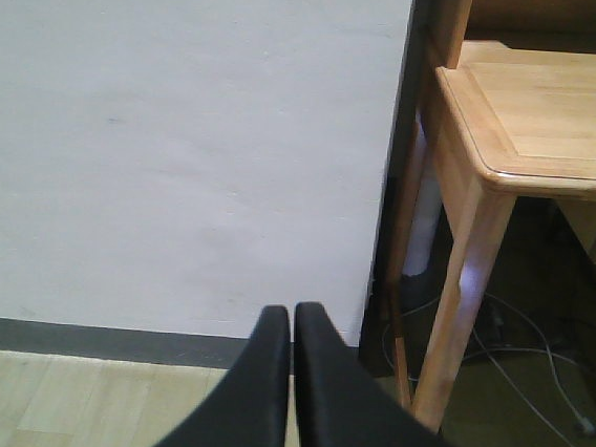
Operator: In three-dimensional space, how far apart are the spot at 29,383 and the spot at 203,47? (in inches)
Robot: 34.0 inches.
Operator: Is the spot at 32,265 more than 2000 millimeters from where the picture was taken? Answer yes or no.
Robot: No.
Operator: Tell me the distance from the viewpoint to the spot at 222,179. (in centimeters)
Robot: 91.6 centimeters.
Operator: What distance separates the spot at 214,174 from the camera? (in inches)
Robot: 35.9 inches.
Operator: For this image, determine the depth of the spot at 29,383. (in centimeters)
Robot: 116.8 centimeters.
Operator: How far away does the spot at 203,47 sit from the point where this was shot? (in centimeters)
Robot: 77.4 centimeters.
